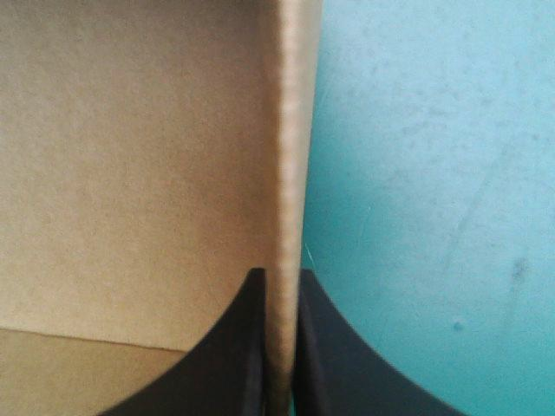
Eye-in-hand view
How far into the scene is the spot at (213, 401), counting from the camera?
1) 11.9 centimeters 2) 6.1 centimeters
Answer:
2)
depth from camera for the spot at (473, 302)
1) 9.7 centimeters 2) 6.8 centimeters 3) 19.5 centimeters 4) 13.7 centimeters
Answer:
3)
What depth does the camera see the spot at (420, 381) at?
1) 20.3 centimeters 2) 42.0 centimeters
Answer:
1)
Which one is more in the foreground, the spot at (246, 345) or the spot at (380, 14)?
1) the spot at (246, 345) 2) the spot at (380, 14)
Answer:
1)
Find the depth of the spot at (96, 340).
1) 5.4 centimeters 2) 39.1 centimeters 3) 10.4 centimeters 4) 20.1 centimeters
Answer:
4)
